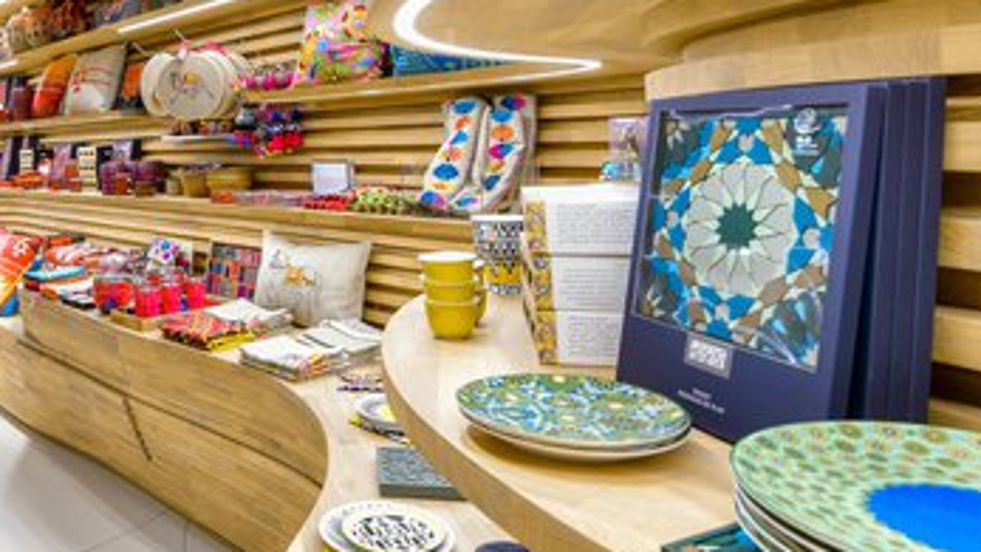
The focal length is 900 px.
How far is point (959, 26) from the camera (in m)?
0.660
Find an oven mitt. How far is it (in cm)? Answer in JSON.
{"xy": [501, 154], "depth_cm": 243.0}
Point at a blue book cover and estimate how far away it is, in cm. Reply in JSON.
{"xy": [753, 253], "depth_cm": 71.7}
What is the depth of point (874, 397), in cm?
64.7
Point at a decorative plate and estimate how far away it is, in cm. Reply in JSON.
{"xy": [572, 411], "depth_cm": 72.8}
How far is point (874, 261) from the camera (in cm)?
64.8
